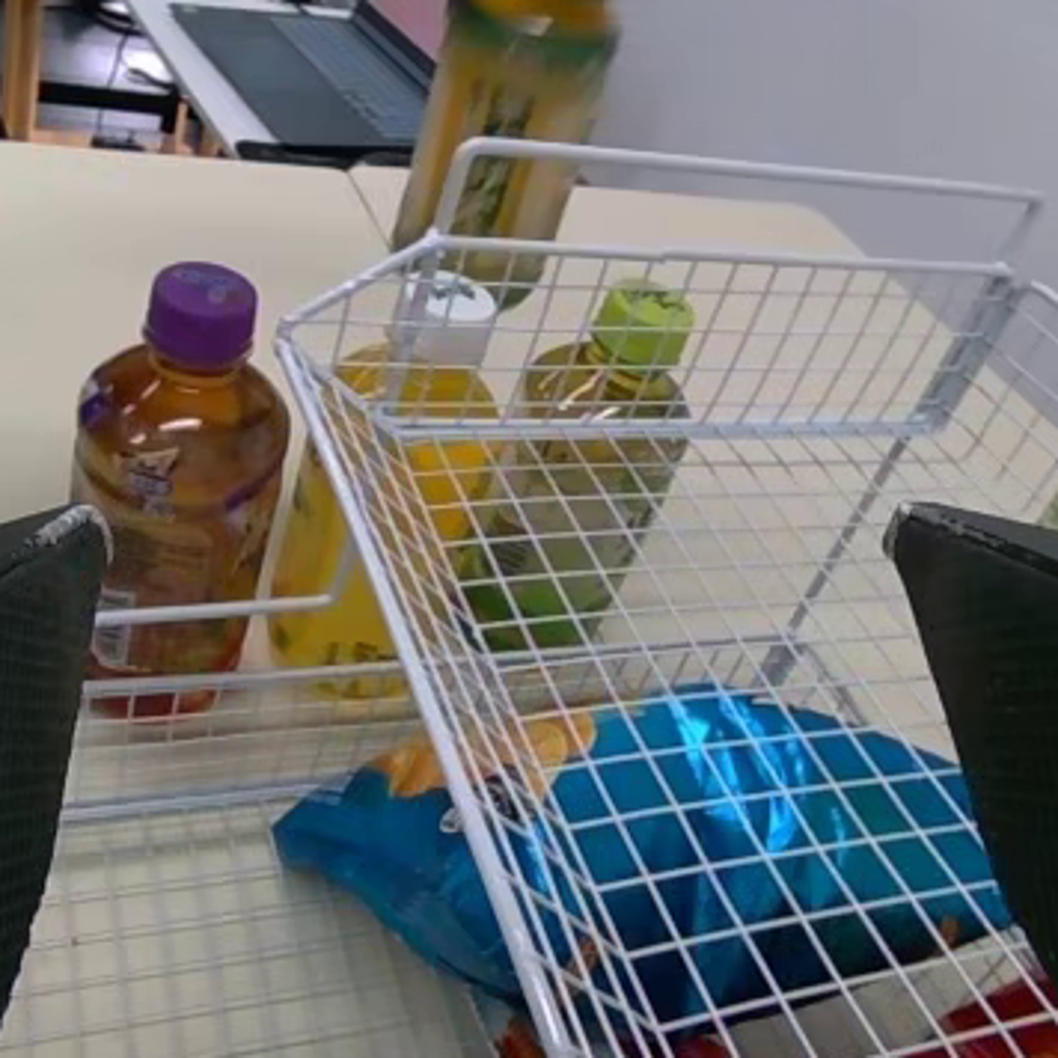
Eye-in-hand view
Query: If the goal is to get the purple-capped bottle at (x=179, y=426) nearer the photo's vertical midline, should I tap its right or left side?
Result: left
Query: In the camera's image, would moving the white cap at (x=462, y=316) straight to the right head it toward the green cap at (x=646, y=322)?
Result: yes
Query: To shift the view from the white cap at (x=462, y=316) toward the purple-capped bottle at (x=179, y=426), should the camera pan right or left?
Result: left
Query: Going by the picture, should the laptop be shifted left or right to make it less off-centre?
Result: right
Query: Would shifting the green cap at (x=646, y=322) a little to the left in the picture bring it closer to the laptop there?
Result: yes
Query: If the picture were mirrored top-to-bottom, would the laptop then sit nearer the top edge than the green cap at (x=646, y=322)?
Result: no
